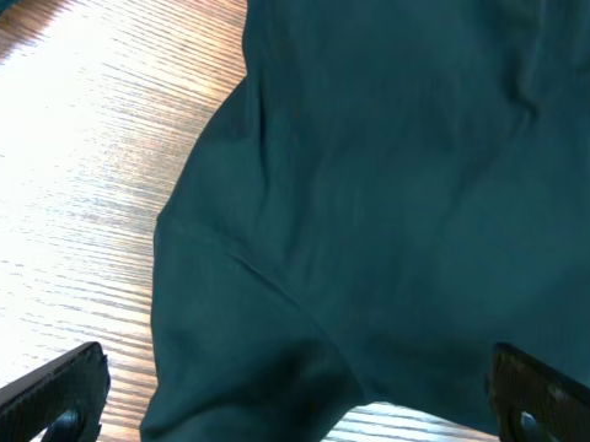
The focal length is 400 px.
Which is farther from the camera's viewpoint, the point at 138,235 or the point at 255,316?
the point at 255,316

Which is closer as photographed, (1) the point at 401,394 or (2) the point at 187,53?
(2) the point at 187,53

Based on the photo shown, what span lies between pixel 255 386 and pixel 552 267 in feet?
0.831

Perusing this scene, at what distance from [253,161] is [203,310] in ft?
0.323

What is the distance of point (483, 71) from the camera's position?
28.0 centimetres

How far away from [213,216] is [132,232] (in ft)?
0.159

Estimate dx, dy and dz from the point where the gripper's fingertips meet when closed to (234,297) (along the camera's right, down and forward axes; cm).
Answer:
(-3.9, 1.5, 16.1)

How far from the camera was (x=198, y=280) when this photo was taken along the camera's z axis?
249 mm

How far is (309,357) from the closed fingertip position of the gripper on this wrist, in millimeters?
189

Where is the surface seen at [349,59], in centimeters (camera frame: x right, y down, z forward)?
(3.5, -10.4, 25.6)

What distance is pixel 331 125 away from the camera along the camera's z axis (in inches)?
10.19

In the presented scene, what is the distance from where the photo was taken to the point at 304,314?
270mm

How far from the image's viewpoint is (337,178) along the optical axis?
265 millimetres

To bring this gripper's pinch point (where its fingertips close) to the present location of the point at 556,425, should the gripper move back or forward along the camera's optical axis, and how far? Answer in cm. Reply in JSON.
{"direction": "back", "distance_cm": 2.5}

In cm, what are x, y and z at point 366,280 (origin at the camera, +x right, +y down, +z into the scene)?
(5.0, 4.2, 27.9)

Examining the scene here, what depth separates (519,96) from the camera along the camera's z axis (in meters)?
0.289

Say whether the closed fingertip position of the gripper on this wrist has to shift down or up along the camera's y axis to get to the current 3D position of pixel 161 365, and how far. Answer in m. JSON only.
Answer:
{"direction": "down", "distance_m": 0.056}

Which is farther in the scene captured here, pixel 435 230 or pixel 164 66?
pixel 435 230

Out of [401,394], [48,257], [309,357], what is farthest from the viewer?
[401,394]

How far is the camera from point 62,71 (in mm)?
219

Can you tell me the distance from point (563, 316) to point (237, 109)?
1.018 ft

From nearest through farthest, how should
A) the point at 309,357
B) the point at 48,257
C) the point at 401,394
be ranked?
the point at 48,257
the point at 309,357
the point at 401,394

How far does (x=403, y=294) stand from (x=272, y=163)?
5.27 inches

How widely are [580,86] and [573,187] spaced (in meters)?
0.078

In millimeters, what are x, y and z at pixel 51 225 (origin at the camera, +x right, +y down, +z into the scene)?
(-139, 2, 228)

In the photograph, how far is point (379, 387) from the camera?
290mm

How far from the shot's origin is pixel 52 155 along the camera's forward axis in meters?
0.223
